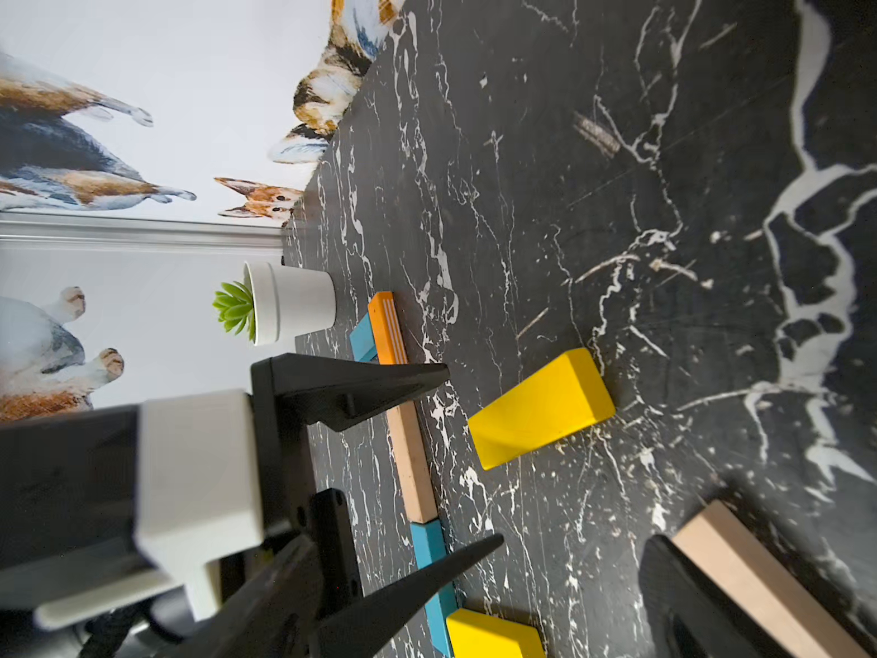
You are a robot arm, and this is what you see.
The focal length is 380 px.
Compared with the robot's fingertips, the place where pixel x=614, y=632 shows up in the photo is lower.
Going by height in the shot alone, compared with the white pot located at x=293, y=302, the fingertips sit lower.
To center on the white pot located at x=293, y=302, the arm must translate left.
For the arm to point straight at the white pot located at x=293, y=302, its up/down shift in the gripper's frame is 2.6 in down.
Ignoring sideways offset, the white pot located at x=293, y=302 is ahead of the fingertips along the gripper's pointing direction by 13.1 in.
